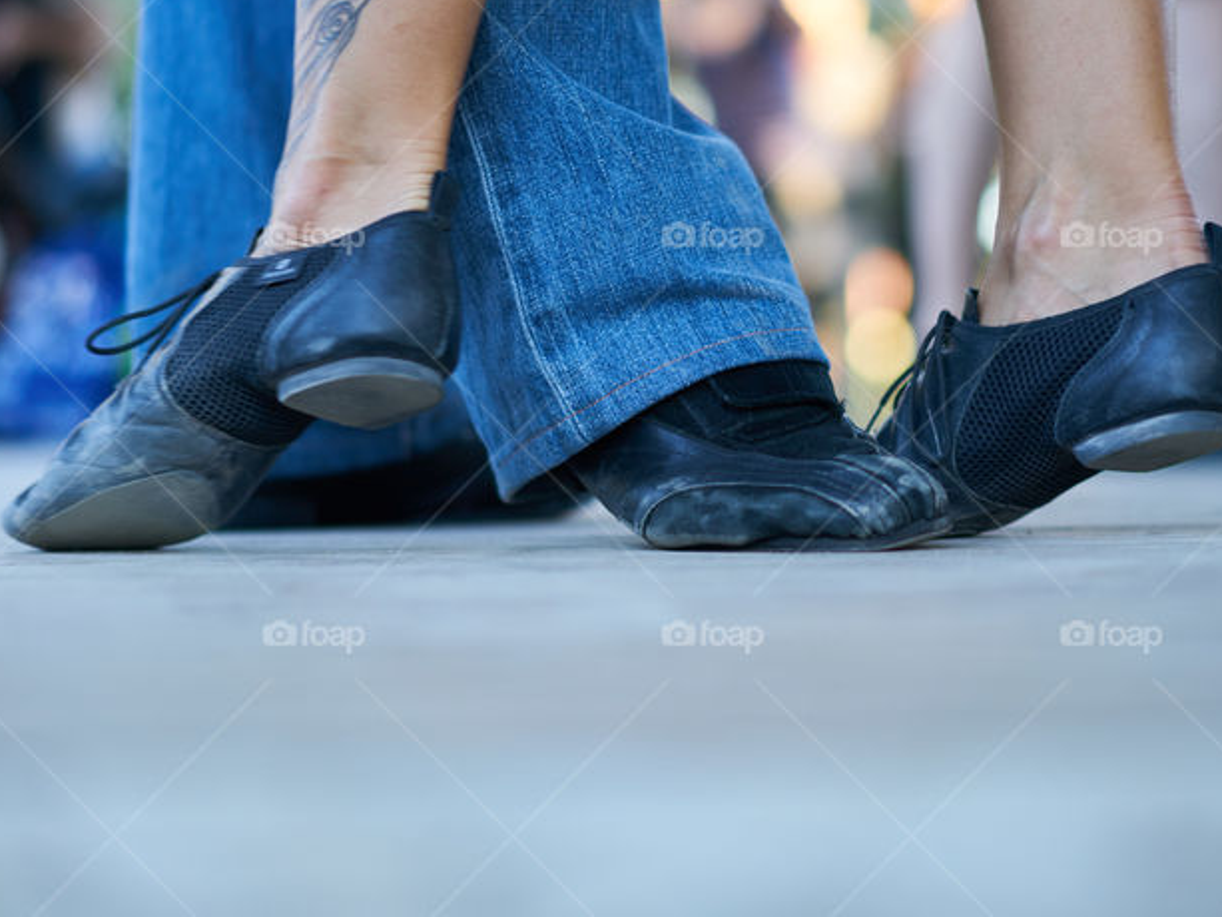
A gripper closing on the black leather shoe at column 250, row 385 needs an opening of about 72 mm.
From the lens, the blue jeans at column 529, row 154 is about 1094 mm away.
